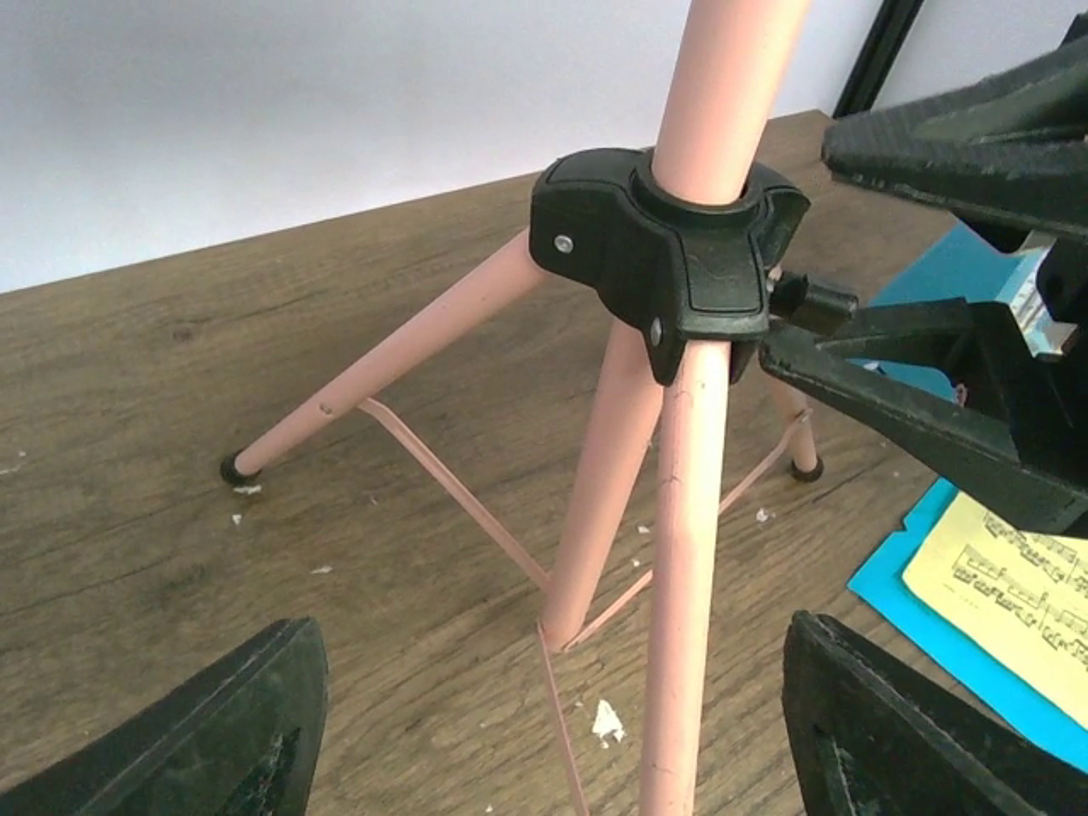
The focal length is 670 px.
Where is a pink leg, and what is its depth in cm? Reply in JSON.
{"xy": [624, 415], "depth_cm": 18.8}
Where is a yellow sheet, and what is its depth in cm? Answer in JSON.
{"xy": [1010, 587], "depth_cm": 39.2}
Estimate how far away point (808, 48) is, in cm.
72.0
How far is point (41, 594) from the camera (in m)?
0.334
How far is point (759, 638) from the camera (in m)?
0.359
